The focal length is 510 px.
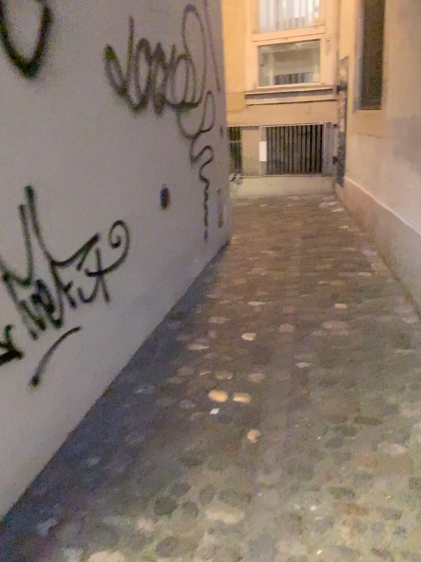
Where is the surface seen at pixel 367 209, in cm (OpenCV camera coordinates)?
(129, -59, 411)

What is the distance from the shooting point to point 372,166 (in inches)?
154

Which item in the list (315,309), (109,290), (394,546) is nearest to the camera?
(394,546)

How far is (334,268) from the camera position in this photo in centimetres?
348

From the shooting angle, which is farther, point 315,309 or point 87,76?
point 315,309

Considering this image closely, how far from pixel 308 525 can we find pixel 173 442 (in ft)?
1.95

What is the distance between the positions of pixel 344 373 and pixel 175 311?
108 cm

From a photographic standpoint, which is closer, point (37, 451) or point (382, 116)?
point (37, 451)

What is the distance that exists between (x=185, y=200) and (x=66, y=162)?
136 centimetres

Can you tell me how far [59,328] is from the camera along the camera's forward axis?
6.28ft

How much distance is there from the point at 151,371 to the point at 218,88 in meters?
2.32

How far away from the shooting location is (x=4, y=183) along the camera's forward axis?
5.14ft

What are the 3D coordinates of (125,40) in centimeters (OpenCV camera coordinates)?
(-39, -109, 227)

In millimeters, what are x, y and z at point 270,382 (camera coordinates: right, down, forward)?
(271, 459, 2293)

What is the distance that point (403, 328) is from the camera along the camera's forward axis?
8.70ft

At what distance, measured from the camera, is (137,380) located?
2332 mm

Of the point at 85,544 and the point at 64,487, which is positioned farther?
the point at 64,487

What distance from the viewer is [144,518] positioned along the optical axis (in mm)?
1626

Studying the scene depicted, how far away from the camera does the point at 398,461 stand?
1.80m

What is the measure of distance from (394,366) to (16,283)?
1675mm

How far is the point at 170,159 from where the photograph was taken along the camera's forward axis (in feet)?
9.49

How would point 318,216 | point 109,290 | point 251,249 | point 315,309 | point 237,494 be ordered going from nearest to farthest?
point 237,494, point 109,290, point 315,309, point 251,249, point 318,216

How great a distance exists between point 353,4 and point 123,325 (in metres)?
3.84
